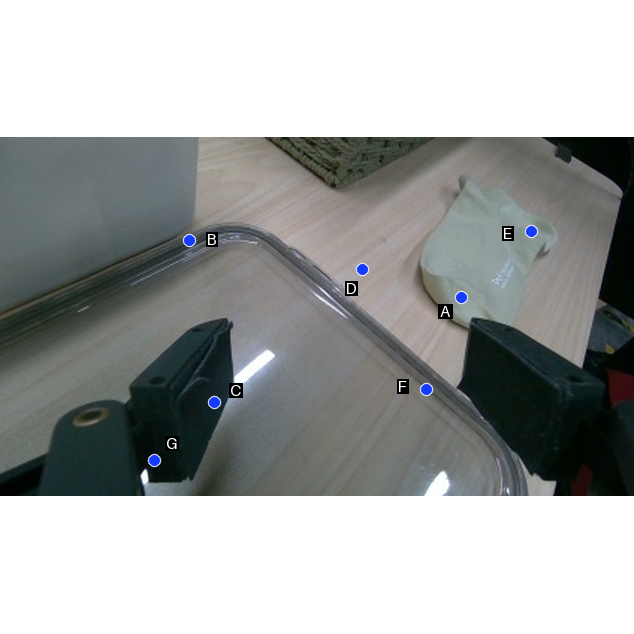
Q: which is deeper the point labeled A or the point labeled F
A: The point labeled A.
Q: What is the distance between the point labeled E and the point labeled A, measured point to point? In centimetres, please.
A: 14 centimetres.
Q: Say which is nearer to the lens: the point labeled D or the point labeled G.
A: The point labeled G.
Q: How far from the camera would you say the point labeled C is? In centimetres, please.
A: 8 centimetres.
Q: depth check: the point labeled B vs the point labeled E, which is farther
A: The point labeled E.
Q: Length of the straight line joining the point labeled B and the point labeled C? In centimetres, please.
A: 11 centimetres.
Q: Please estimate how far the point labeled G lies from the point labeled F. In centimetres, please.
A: 13 centimetres.
